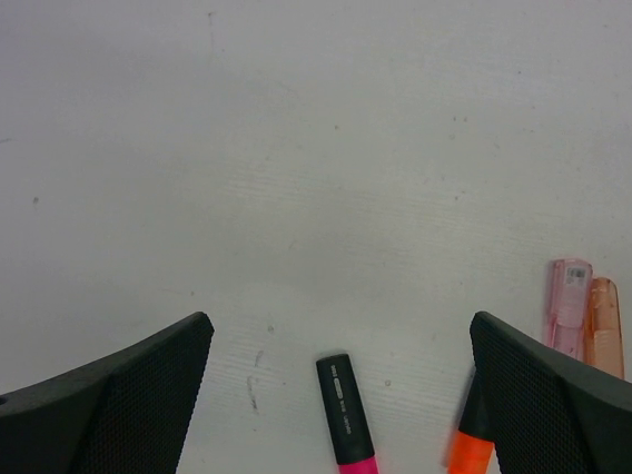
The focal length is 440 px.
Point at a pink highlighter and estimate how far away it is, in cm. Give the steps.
Pixel: (571, 278)
Edges: (548, 306), (585, 311)
Size in the image = sqrt((585 - 548)^2 + (311 - 306)^2) = 37 px
Real size: about 2.6 cm
Distance = focal length * real size / size in the image = 440 * 2.6 / 37 = 30.9 cm
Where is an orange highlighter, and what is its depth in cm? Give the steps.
Pixel: (603, 334)
Edges: (585, 328), (620, 328)
Size in the image = 620 - 585 = 35 px
Real size: about 2.3 cm
Distance = focal length * real size / size in the image = 440 * 2.3 / 35 = 28.9 cm
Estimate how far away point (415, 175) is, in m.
0.317
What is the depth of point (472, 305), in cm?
31.7
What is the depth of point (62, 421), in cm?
7.6
